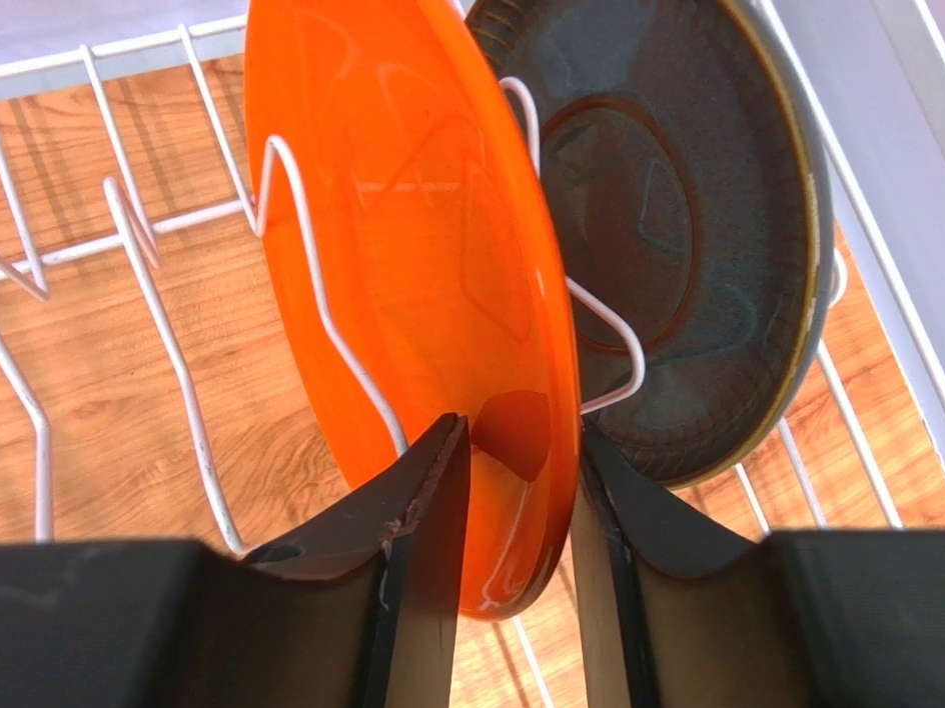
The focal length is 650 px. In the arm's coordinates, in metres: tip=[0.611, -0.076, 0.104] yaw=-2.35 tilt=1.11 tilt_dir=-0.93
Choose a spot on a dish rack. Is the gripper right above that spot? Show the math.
Dish rack: at (1, 163)
Going straight down, the gripper lands at: (452, 451)
Offset right in the picture ≈ -0.139 m
Offset up in the picture ≈ 0.083 m
Picture right, in the arm's axes = (cos(yaw), sin(yaw)) = (cos(-2.35), sin(-2.35)) = (-0.703, -0.711)
Picture up, in the arm's axes = (-sin(yaw), cos(yaw)) = (0.711, -0.703)
Move = offset right · picture right + offset up · picture up = -0.139 · (-0.703, -0.711) + 0.083 · (0.711, -0.703) = (0.157, 0.040) m
New position = tip + move = (0.611, -0.076) + (0.157, 0.040) = (0.768, -0.036) m
Distance to move = √(0.157² + 0.040²) = 0.162 m
Lined up (within 0.02 m)? 0.162 ≥ 0.02, so no
